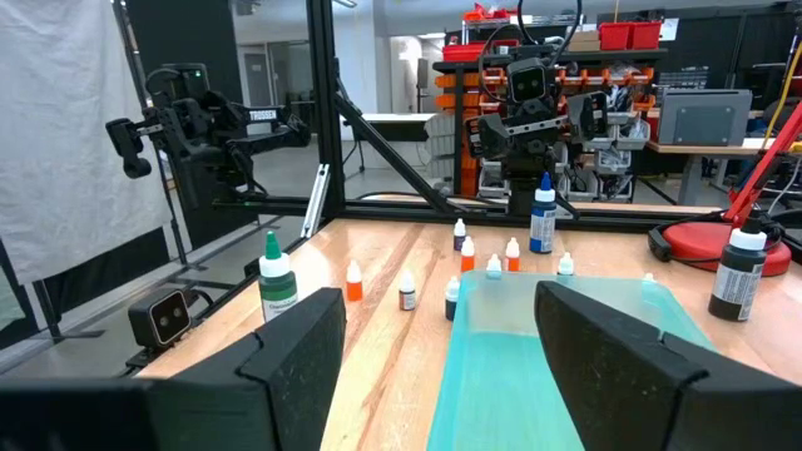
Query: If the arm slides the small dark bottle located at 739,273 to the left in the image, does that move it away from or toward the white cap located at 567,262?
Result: Toward
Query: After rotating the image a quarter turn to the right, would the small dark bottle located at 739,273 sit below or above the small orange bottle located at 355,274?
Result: Below
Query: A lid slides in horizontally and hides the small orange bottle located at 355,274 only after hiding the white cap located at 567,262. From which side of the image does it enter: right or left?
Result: Right
